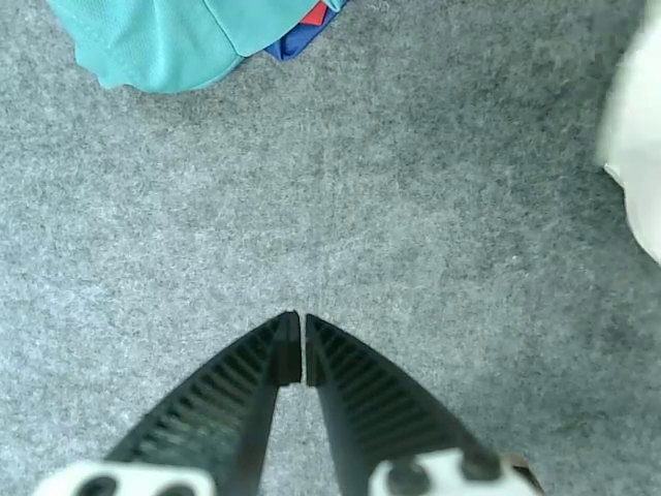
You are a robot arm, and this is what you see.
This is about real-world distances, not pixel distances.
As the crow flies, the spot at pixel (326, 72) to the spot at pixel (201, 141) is 6.4 cm.
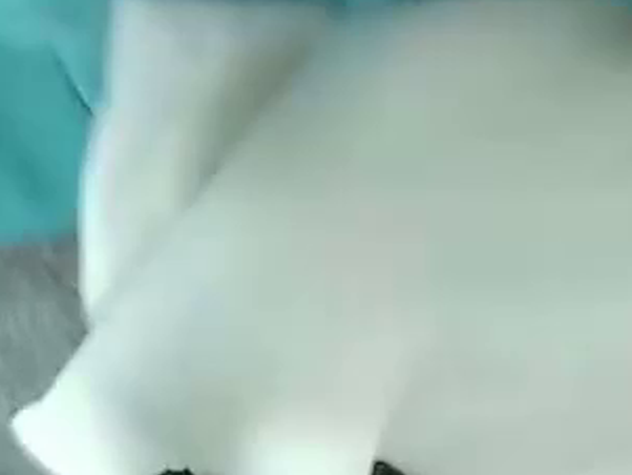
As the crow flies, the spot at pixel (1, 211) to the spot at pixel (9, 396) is 4.1 cm.
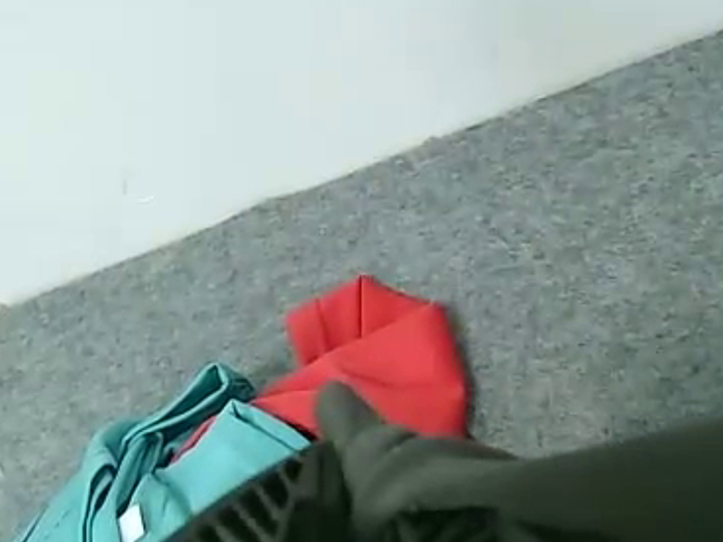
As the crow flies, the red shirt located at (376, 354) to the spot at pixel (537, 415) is 7.5 cm.
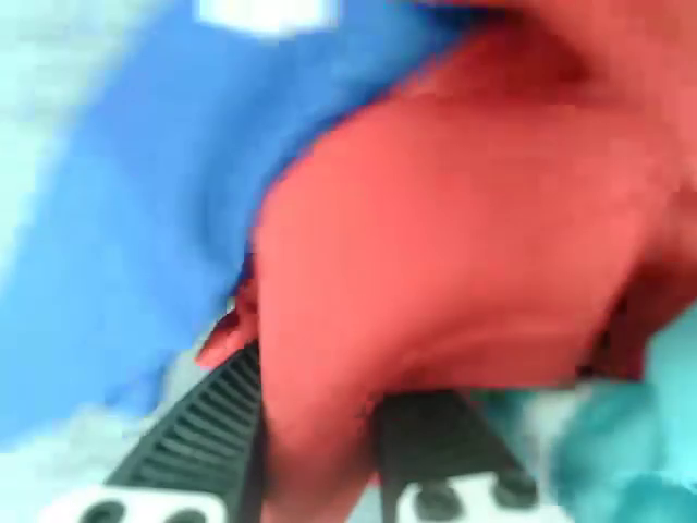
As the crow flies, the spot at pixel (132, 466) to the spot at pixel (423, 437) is 5.1 cm.
